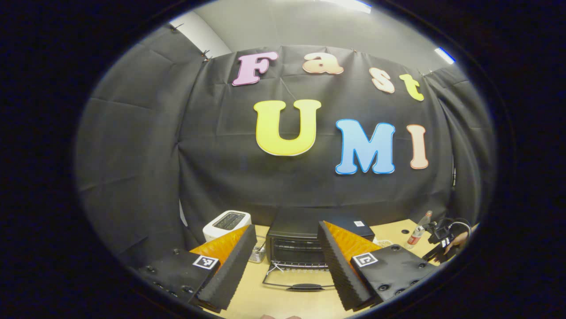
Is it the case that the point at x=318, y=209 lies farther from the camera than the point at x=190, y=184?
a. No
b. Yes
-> a. No
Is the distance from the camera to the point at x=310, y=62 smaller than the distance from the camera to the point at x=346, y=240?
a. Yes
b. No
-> b. No
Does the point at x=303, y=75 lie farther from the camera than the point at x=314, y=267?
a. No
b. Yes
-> b. Yes
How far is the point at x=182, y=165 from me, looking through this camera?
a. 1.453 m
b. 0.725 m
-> b. 0.725 m
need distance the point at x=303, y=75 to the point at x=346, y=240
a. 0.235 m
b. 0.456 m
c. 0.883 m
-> c. 0.883 m
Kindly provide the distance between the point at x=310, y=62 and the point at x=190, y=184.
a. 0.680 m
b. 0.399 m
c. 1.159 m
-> c. 1.159 m
